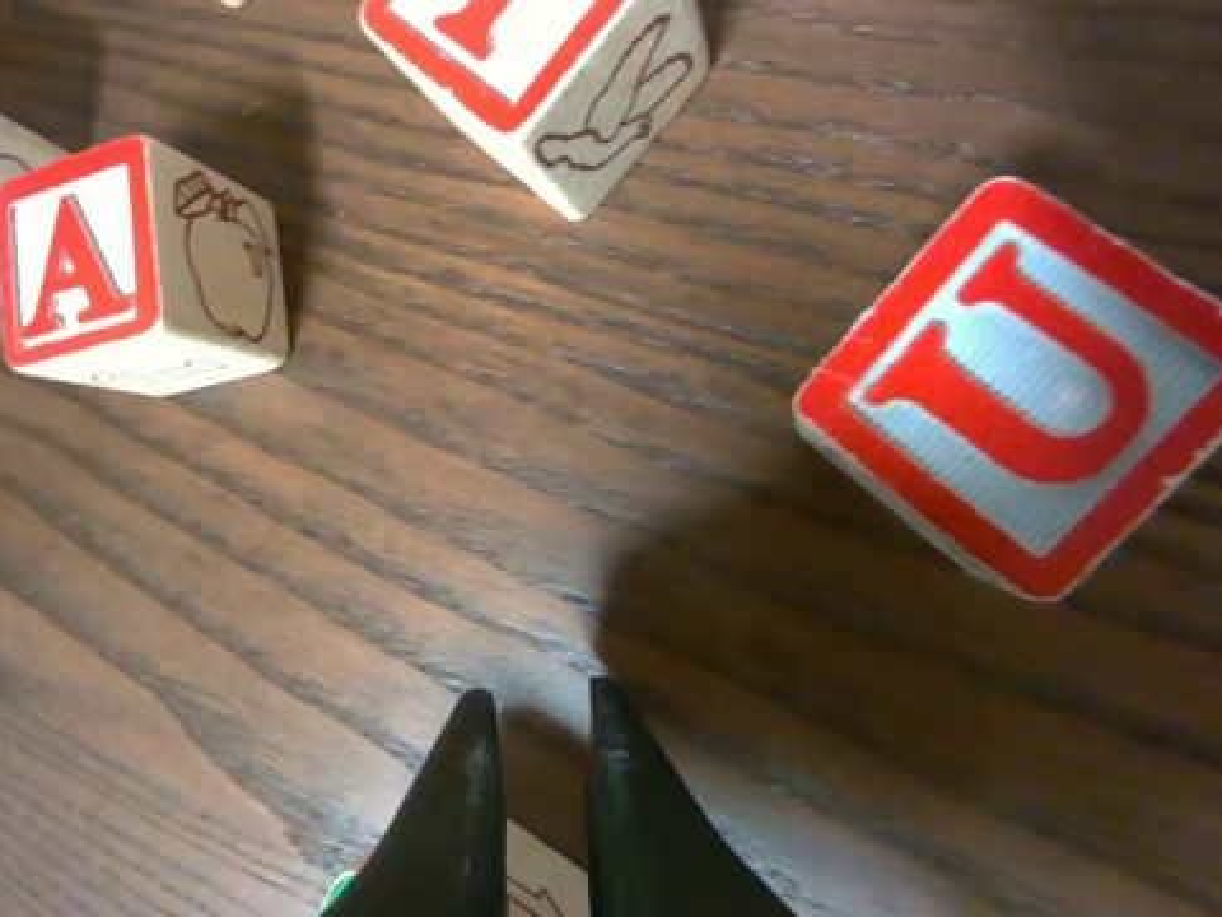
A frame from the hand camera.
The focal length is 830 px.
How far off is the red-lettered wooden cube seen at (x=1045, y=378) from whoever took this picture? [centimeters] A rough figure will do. 8 centimeters from the camera.
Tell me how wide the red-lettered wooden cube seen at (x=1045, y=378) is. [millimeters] Roughly 30 millimeters.
